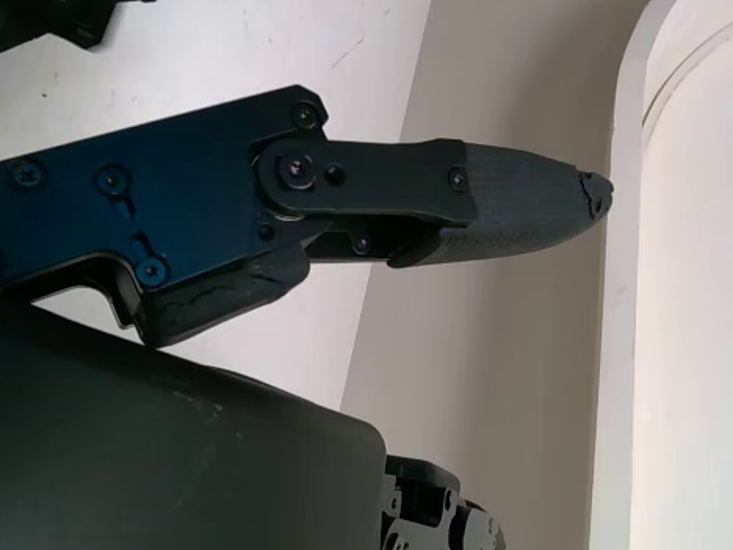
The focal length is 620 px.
Q1. What's nearer the camera in this picture, point (278,317) or point (469,19)?
A1. Point (278,317)

Q2. Estimate how far from the lens point (296,195) is.
A2. 8.5 cm

Q3. Let me know the depth of point (248,221).
A3. 8.4 cm

Q4. Quick one: depth of point (423,57)?
A4. 103.5 cm

Q5. From where this photo was taken, how far away is point (503,318)?
A5. 80.4 cm

Q6. Point (509,60) — depth?
A6. 97.9 cm

Q7. What distance separates point (503,318) from point (278,317)?
A7. 38.2 cm

